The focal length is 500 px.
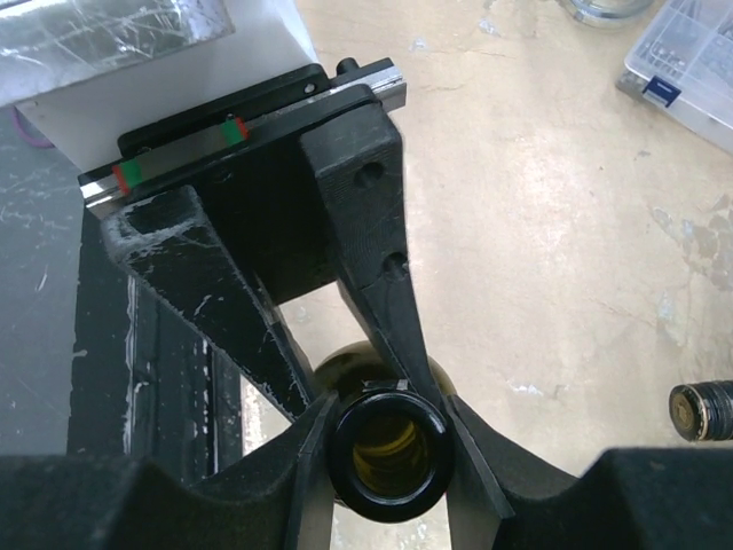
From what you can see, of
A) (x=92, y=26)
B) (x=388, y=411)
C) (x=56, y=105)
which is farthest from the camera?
(x=388, y=411)

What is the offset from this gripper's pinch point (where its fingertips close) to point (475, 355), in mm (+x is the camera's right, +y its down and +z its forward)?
(83, 28, 257)

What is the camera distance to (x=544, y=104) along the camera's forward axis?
45.2cm

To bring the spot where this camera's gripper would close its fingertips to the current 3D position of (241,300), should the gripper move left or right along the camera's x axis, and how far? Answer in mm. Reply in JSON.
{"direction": "left", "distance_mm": 39}

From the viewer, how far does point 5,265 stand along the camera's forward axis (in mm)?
452

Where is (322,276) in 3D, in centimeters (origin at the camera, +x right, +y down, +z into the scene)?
(-1.3, 0.1, 15.2)

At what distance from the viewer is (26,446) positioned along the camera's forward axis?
1.346 feet

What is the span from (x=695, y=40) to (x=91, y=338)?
1.888 ft

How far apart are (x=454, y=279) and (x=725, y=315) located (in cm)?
22.7

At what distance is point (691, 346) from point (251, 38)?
1.371ft

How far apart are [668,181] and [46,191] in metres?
0.560

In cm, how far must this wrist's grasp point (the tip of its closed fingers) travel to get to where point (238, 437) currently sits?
29.6

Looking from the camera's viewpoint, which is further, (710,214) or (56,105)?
(710,214)

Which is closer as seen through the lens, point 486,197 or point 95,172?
point 95,172

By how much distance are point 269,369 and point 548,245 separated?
0.335 metres

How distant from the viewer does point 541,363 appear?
0.396 metres

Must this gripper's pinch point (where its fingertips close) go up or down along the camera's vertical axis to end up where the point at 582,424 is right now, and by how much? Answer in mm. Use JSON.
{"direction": "down", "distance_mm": 81}

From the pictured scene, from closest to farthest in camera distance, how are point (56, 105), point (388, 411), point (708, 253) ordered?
1. point (56, 105)
2. point (388, 411)
3. point (708, 253)

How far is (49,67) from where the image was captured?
6.6 centimetres

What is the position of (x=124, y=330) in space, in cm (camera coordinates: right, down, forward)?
(-20.2, 4.7, 42.7)

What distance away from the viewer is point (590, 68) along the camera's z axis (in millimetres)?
458

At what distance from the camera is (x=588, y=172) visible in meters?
0.433

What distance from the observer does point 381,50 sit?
482mm

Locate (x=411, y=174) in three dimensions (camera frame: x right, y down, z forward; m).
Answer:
(0.041, -0.090, 0.447)

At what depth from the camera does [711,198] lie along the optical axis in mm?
416

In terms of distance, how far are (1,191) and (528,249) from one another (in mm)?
477

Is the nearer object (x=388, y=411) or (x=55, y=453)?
(x=388, y=411)
